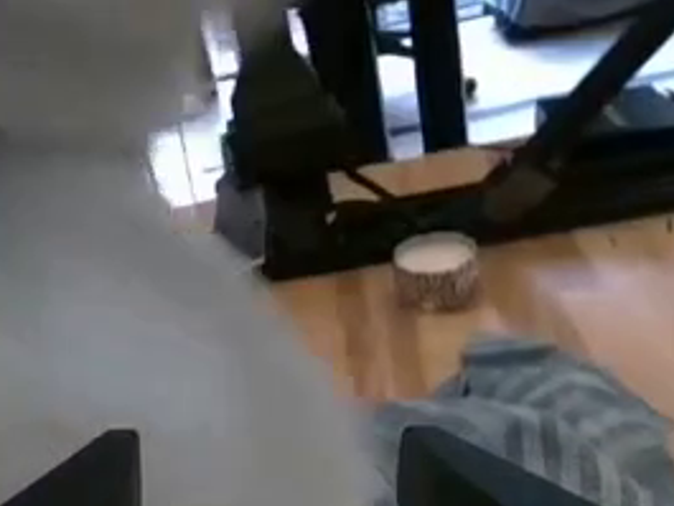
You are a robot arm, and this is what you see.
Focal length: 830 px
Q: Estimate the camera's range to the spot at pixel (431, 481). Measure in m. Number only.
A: 0.094
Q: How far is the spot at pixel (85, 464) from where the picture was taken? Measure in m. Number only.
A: 0.086
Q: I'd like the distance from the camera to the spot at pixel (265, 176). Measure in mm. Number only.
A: 717
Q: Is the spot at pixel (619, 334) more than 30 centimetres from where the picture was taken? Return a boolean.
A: True
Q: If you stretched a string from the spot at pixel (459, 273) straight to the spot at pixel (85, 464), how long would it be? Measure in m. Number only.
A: 0.573
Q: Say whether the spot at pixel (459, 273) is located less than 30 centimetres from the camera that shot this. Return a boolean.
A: False
